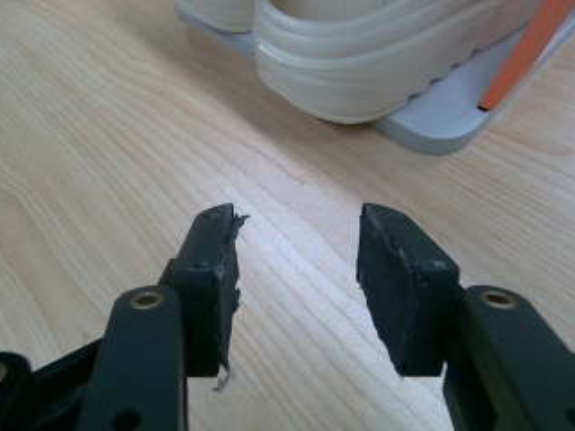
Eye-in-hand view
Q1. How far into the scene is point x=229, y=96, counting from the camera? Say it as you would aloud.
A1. ten inches

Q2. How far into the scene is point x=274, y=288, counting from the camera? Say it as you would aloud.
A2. seven inches

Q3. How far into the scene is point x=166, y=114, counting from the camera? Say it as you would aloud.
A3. nine inches

